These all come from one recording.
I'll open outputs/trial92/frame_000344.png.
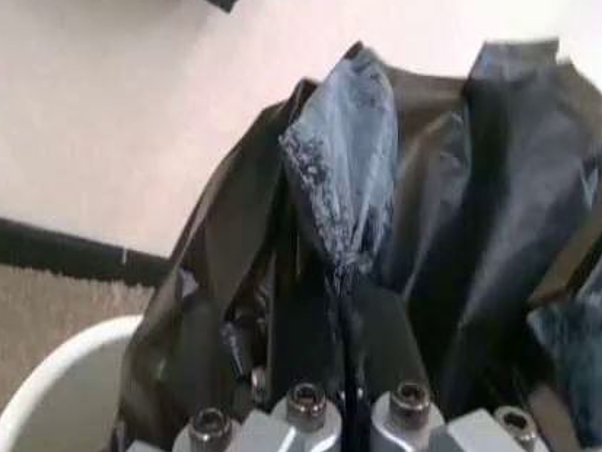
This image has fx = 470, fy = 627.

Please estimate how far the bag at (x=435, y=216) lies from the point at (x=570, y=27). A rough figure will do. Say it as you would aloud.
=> Seventy-five centimetres.
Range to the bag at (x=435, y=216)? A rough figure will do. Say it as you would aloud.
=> Fourteen centimetres.
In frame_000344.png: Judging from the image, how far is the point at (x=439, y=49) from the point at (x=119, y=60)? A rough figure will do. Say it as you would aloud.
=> Forty-one centimetres.
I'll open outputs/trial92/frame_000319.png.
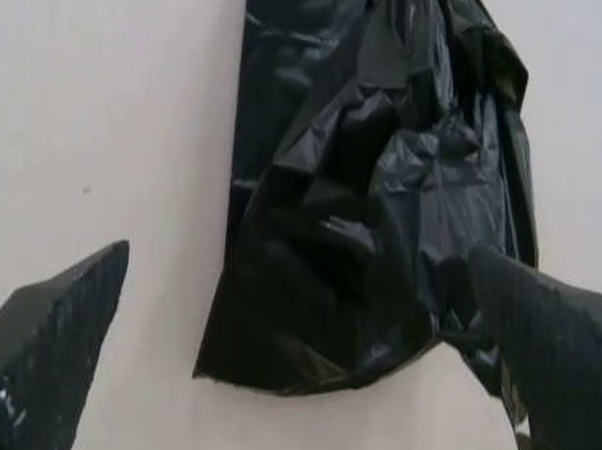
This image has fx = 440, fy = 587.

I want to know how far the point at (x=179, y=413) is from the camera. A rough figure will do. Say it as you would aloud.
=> Fifty-one centimetres.
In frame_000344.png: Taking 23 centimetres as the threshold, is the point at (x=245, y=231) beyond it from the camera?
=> No.
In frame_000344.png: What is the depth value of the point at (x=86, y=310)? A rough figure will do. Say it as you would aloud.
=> Fifty-nine centimetres.
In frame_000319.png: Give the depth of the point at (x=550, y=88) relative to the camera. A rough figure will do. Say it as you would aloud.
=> Sixty-two centimetres.
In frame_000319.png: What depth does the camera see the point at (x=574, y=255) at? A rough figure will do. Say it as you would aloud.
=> Seventy-one centimetres.
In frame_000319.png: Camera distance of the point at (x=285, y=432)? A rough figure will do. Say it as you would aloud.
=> Fifty-eight centimetres.
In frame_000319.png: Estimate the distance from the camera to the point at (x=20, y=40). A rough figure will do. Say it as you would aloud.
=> Thirty-seven centimetres.
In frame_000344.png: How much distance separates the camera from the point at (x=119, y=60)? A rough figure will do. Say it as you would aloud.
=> Forty-five centimetres.
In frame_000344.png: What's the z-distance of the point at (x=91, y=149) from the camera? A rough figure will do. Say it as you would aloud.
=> Fifty centimetres.
